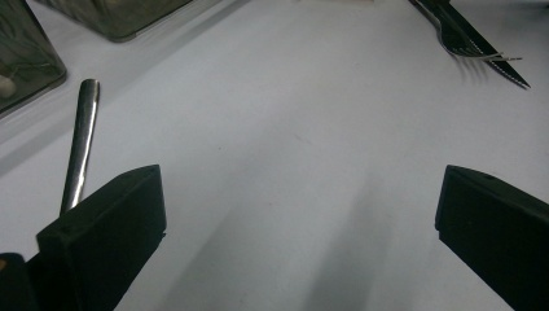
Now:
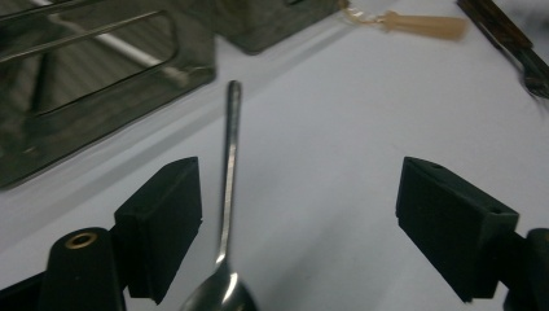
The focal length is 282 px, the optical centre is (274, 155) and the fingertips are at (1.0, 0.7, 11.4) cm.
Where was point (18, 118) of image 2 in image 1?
out of view
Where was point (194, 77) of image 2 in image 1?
[21, 81]
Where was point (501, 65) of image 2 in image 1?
[419, 23]
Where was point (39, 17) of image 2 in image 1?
out of view
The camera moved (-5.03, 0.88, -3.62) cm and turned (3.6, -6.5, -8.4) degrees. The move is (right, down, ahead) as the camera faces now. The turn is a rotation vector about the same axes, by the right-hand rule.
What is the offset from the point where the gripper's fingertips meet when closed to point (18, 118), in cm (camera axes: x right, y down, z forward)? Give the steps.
In image 1: out of view, so can't triangulate
Depth ≈ 12.9 cm
Right of the camera = (x − centre x) × depth ÷ focal length = (18 − 274) × 12.9 ÷ 282 = -11.7 cm
Down from the camera = (y − centre y) × depth ÷ focal length = (118 − 155) × 12.9 ÷ 282 = -1.7 cm
From the fingertips = (right, down, depth) − fingertips = (-11.7, -1.7, 12.9) − (1.0, 0.7, 11.4) = (-12.7, -2.4, 1.5) cm
Between the fingers? no
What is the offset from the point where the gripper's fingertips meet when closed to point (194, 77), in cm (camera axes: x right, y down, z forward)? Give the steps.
In image 1: (21, 81)
Lens distortion: small
With the camera's turn undone = (21, 81) rotated by (-3.6, 6.5, 8.4) degrees = (88, 75)
Disparity in x = 88 − 194 = -106 px
Pixels from centre = 88 − 274 = -186 px
Depth = (focal length × move right − pixels from centre × move ahead) ÷ disparity = (282 × (-5.03) − (-186) × (-3.62)) ÷ (-106) = (-1418.46 − 673.32) ÷ (-106) = -2091.78 ÷ (-106) = 19.7 cm
Right of the camera = (x − centre x) × depth ÷ focal length = (194 − 274) × 19.7 ÷ 282 = -5.6 cm
Down from the camera = (y − centre y) × depth ÷ focal length = (77 − 155) × 19.7 ÷ 282 = -5.4 cm
From the fingertips = (right, down, depth) − fingertips = (-5.6, -5.4, 19.7) − (1.0, 0.7, 11.4) = (-6.6, -6.1, 8.3) cm
Between the fingers? no
